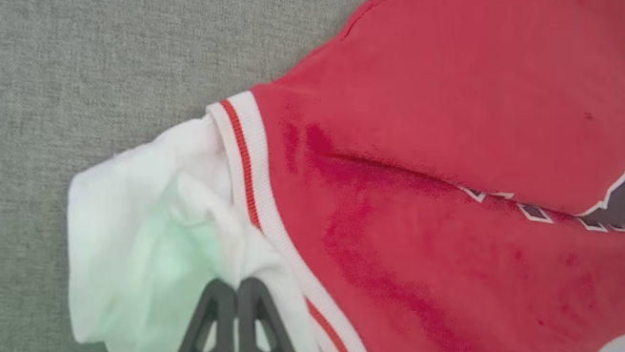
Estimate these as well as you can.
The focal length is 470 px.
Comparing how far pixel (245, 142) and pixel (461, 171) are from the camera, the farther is pixel (461, 171).
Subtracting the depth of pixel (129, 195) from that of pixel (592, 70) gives 14 centimetres.
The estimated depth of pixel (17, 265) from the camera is 12 centimetres.
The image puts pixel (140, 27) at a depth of 16 centimetres.
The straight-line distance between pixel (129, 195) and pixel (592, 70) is 24 centimetres.
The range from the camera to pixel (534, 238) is 20 centimetres.
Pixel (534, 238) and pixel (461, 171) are 4 centimetres apart.
